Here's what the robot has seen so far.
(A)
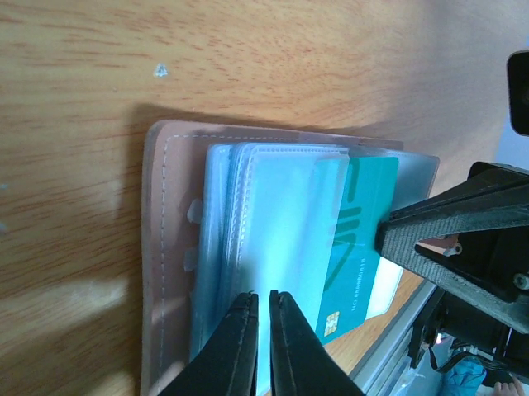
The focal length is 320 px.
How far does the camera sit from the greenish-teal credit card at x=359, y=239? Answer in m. Around 0.136 m.
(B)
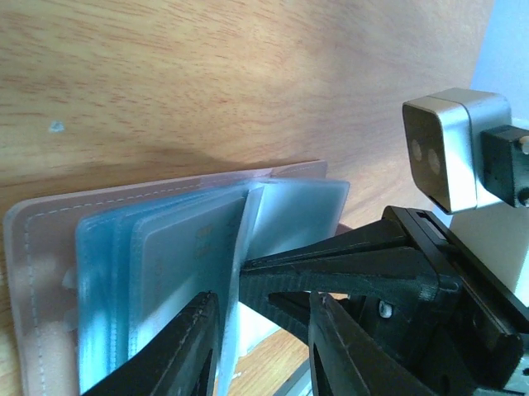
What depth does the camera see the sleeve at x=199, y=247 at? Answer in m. Around 0.111 m.
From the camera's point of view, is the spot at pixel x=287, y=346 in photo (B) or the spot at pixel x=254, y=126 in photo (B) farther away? The spot at pixel x=287, y=346 in photo (B).
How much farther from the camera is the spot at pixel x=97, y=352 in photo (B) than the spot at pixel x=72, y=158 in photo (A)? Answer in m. 0.031 m.
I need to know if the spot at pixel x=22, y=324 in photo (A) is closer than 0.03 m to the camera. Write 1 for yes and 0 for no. 0
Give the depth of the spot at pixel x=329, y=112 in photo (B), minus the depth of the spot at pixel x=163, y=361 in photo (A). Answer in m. 0.098 m.
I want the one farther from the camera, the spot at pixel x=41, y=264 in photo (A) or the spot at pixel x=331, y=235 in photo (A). The spot at pixel x=331, y=235 in photo (A).
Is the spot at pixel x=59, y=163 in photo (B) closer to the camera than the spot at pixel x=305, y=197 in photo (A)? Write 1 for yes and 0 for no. 1
